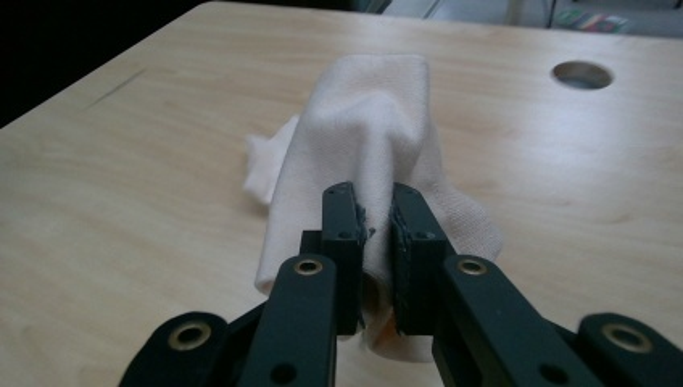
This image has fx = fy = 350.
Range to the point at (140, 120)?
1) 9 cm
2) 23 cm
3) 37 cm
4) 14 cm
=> 3) 37 cm
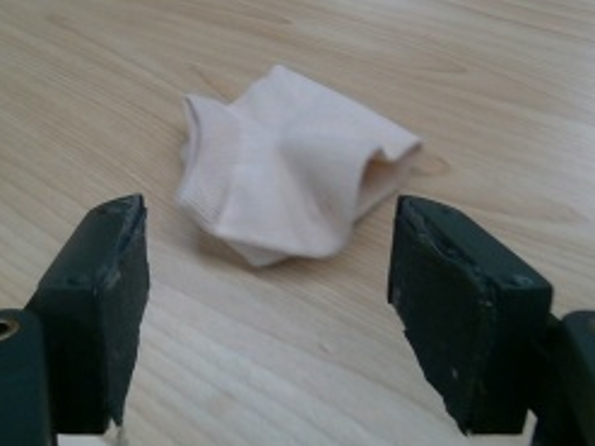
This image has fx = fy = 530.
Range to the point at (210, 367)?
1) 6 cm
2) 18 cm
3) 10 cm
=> 2) 18 cm
